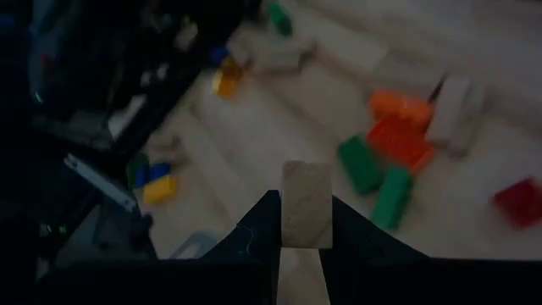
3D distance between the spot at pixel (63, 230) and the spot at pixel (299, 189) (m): 0.743
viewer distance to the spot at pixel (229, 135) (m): 0.463
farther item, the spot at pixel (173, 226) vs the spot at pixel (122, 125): spot at pixel (122, 125)
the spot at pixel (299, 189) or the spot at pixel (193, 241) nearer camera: spot at pixel (299, 189)
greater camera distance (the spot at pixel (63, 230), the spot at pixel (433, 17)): spot at pixel (63, 230)
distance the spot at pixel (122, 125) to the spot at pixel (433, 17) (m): 0.647
